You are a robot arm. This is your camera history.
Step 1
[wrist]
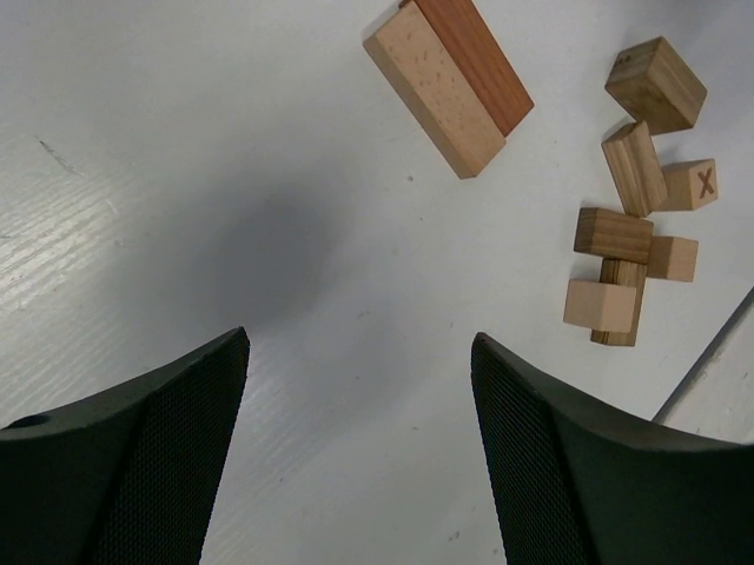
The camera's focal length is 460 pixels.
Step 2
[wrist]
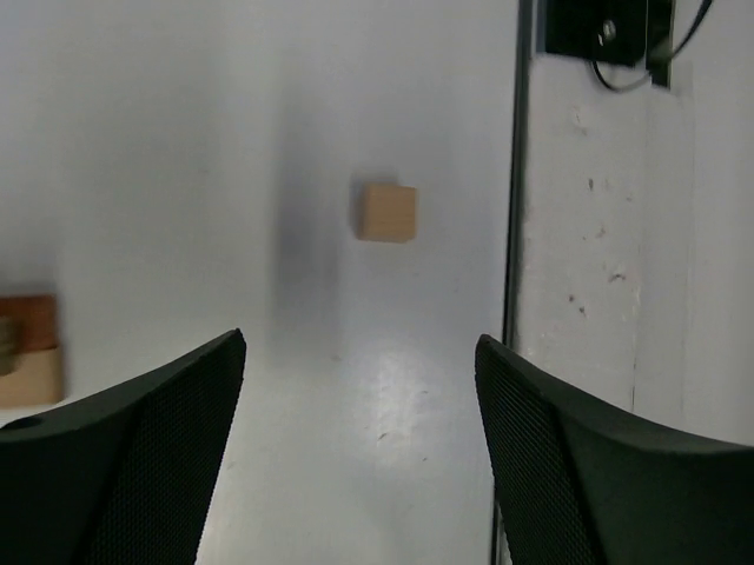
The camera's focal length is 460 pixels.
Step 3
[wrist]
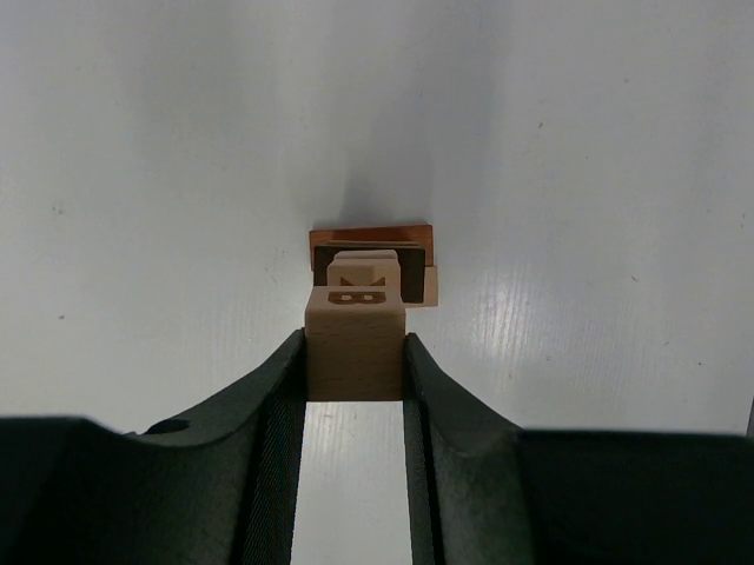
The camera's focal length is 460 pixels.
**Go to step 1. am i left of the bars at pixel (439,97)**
yes

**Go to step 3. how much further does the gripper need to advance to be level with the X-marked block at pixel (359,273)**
The X-marked block at pixel (359,273): 4.0cm.

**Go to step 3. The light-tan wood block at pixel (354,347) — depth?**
It's about 13.7cm away.

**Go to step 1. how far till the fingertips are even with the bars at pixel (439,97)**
14.4cm along the approach axis.

